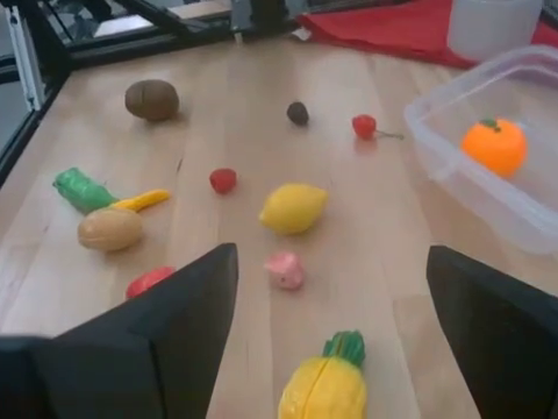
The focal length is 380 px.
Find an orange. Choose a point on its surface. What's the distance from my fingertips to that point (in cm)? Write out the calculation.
Where the fingertips would meet: pixel (336, 270), depth ≈ 10.9 cm
Orange: pixel (494, 143), depth ≈ 31.1 cm
Forward = object depth - fingertip depth = 31.1 - 10.9 = 20.2 cm
Right of the fingertips ≈ 15.1 cm
Down from the fingertips ≈ -7.0 cm
Total distance = √(forward² + right² + down²) = √(20.2² + 15.1² + (-7.0)²) = 26.2 cm
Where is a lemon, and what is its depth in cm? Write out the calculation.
Position in the image: (295, 203)
Opposite edges: (267, 196), (316, 218)
Size in the image = √((316 - 267)² + (218 - 196)²) = 54 px
Actual size ≈ 4.6 cm
Depth = focal length · actual size / size in the image = 380 · 4.6 / 54 = 32.4 cm
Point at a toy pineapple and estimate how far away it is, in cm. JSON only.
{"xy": [324, 395], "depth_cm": 21.2}
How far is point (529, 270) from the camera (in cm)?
28.5
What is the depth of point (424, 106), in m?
0.327
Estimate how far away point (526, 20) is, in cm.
42.5
